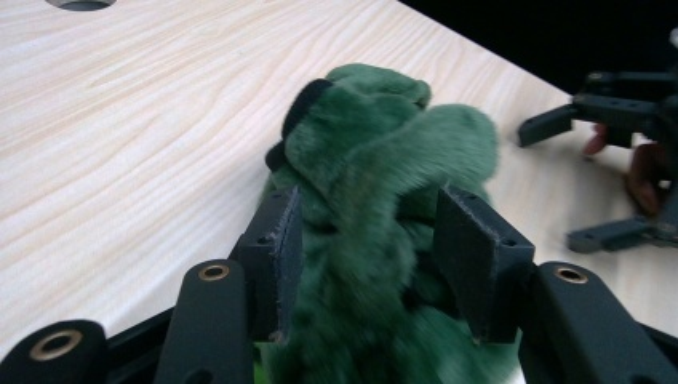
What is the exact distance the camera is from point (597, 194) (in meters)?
0.27

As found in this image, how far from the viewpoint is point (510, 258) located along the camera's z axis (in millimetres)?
71

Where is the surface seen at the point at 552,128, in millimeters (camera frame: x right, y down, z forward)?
(168, -50, 271)

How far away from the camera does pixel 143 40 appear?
25.7 cm

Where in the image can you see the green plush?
(376, 160)

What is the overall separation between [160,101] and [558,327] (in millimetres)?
243

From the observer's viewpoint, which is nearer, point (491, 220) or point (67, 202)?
point (491, 220)

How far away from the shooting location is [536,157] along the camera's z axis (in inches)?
11.15

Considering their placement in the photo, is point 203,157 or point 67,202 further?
point 203,157

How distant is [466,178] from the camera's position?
11.8cm

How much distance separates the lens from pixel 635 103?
23.4 centimetres

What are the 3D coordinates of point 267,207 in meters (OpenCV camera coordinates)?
(-0.018, 0.004, 0.090)

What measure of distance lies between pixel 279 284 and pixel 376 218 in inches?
1.78

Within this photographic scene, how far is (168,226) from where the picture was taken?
0.18 metres

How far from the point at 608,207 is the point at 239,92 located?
11.57 inches

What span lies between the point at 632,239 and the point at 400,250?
7.16 inches

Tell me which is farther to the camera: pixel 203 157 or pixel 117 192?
pixel 203 157

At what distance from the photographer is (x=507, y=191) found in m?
0.25
